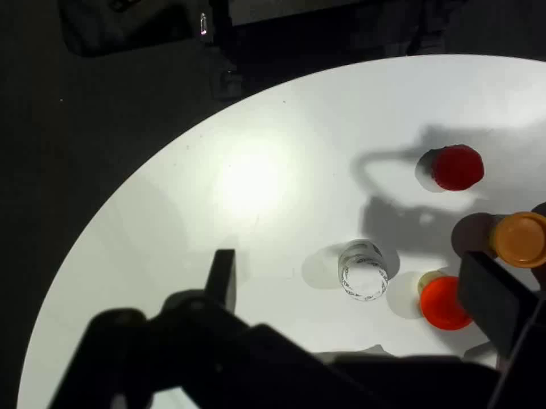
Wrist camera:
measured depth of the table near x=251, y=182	466 millimeters
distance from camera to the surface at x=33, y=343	530 millimeters
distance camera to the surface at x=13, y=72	1259 millimeters
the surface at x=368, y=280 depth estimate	385 millimeters
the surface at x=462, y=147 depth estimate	395 millimeters
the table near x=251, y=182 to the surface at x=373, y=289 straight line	175 millimeters
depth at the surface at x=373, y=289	391 millimeters
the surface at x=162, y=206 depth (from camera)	485 millimeters
